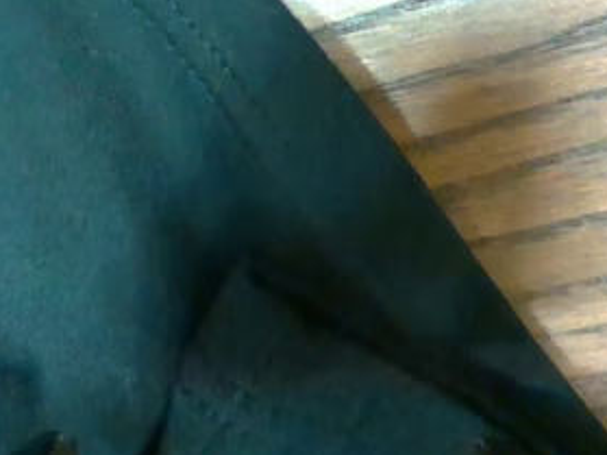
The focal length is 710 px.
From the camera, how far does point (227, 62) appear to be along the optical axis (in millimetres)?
115

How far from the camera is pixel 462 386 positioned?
121mm

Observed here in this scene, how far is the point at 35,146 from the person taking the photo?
12.4 centimetres

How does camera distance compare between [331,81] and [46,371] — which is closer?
[331,81]

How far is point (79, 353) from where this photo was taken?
0.433 feet

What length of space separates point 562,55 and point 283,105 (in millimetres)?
44

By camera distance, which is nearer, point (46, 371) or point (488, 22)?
point (488, 22)

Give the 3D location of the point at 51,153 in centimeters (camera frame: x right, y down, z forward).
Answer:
(-4.5, -1.3, 12.3)

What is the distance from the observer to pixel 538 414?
0.393 ft

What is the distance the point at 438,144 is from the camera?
0.380 ft

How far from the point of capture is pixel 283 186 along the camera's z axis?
11.9cm

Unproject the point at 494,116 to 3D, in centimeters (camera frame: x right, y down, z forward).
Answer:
(3.0, -1.8, 11.4)

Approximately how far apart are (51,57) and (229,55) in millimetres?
32

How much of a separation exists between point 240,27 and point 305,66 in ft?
0.04

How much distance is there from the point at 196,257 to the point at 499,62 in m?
0.06

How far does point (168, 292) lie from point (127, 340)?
0.042 feet

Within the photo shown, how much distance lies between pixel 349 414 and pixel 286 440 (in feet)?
0.04

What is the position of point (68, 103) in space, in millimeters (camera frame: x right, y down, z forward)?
(-41, -22, 121)

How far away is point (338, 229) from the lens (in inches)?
4.71

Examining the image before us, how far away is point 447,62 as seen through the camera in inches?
4.43
